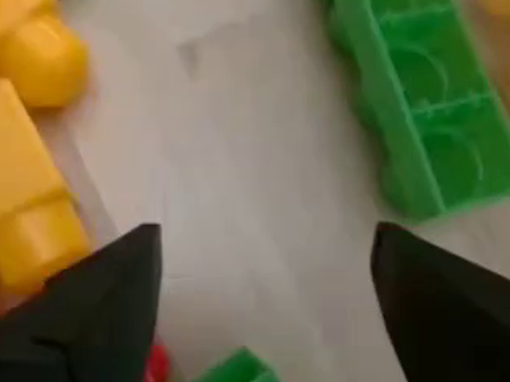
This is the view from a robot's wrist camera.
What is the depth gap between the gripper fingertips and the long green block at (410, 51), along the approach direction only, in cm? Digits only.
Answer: 8.5
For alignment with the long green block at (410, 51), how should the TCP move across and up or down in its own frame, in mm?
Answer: right by 54, up by 25
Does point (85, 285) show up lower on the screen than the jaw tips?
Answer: yes
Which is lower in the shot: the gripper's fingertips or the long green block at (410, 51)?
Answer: the gripper's fingertips
